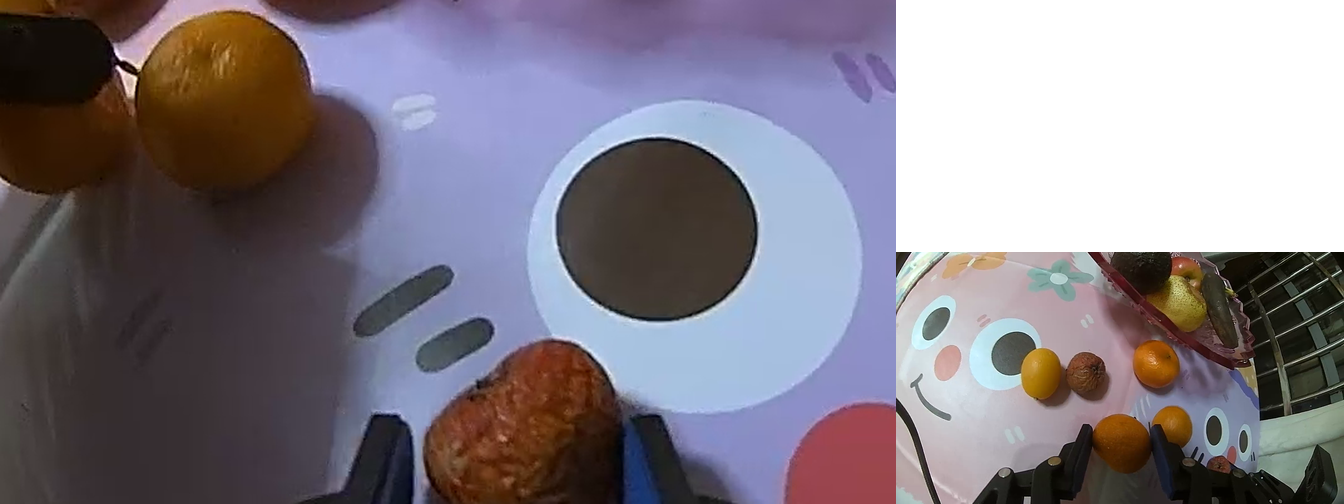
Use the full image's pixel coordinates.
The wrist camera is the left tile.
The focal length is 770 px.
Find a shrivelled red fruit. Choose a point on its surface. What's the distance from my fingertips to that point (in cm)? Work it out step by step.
Where the fingertips would meet: pixel (521, 449), depth: about 12.9 cm
Shrivelled red fruit: pixel (525, 432), depth: about 10.7 cm
Forward = object depth - fingertip depth = 10.7 - 12.9 = -2.2 cm
Right of the fingertips: about 0.0 cm
Down from the fingertips: about -0.9 cm
Total distance = sqrt(forward^2 + right^2 + down^2) = sqrt((-2.2)^2 + 0.0^2 + (-0.9)^2) = 2.4 cm
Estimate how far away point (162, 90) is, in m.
0.147
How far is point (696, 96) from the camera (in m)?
0.164
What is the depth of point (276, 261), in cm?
16.0
